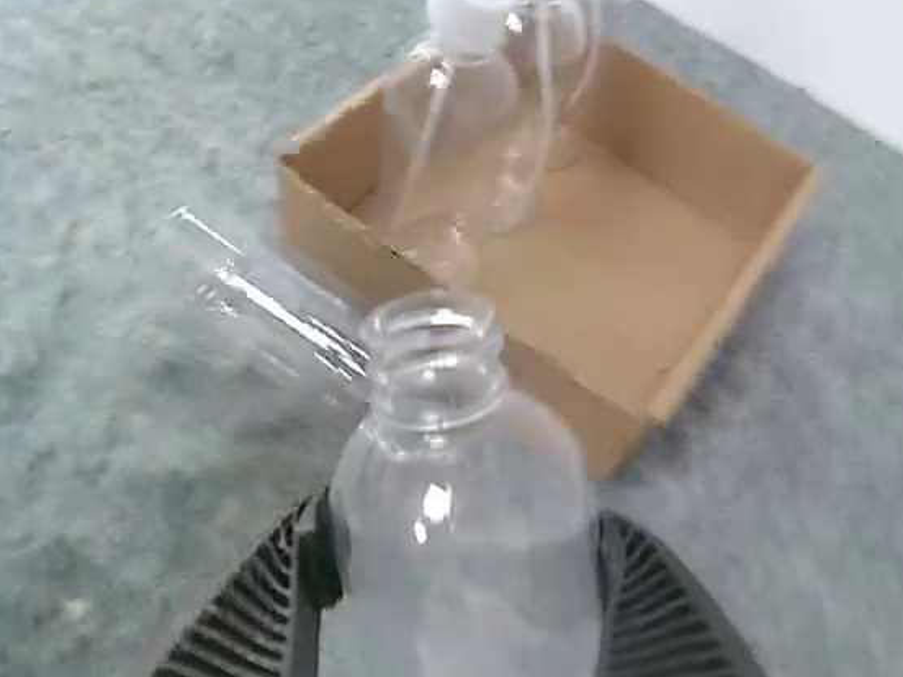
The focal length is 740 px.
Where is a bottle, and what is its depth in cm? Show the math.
Pixel: (476, 530)
Endpoints: (336, 529), (596, 529)
Span in the image = 596 − 336 = 260 px
Physical span ≈ 4.4 cm
Distance from the camera = focal length × physical span / span in the image = 740 × 4.4 / 260 = 12.5 cm
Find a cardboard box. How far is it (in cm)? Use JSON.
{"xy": [655, 236], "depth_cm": 35.7}
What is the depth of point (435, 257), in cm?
31.9
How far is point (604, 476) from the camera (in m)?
0.275
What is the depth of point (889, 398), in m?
0.329
